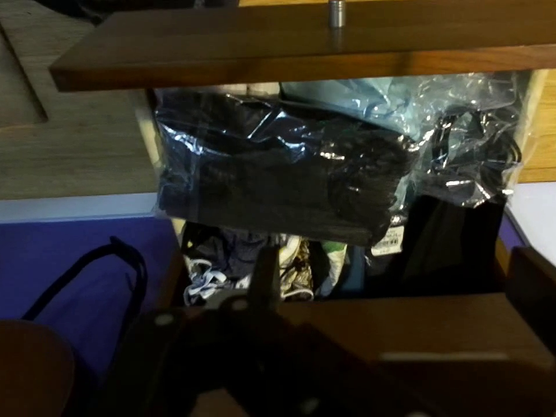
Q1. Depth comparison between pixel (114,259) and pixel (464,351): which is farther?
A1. Pixel (114,259)

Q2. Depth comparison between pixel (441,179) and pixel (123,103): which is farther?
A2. Pixel (123,103)

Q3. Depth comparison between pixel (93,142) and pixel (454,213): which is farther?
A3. Pixel (93,142)

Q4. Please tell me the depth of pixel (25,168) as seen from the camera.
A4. About 1.218 metres

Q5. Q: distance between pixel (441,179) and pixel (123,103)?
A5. About 0.930 metres

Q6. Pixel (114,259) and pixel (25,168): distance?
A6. About 0.434 metres

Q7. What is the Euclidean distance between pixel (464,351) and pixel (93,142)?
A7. About 1.071 metres

